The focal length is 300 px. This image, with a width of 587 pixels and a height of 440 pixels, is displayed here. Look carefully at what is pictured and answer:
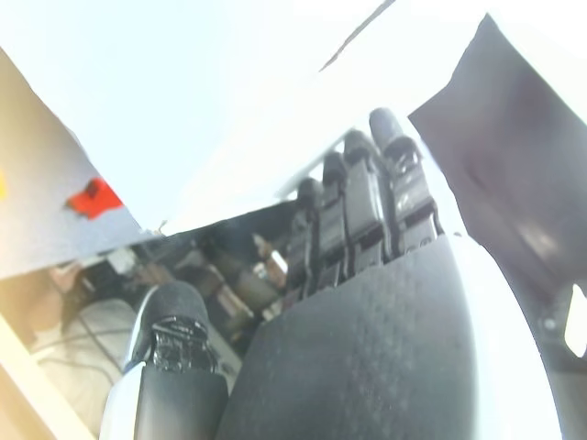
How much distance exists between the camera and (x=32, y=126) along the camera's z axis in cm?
21.8

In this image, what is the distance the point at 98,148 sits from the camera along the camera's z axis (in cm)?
9.1

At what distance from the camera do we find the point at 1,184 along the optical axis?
0.232 metres

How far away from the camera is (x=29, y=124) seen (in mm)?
215

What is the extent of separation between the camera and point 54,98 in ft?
0.304

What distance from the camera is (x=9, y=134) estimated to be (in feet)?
0.688

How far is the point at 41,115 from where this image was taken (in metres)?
0.216

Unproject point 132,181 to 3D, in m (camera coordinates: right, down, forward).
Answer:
(-0.054, -0.016, 0.089)

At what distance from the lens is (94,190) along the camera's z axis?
32.3 centimetres

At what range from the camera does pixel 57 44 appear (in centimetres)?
8.8
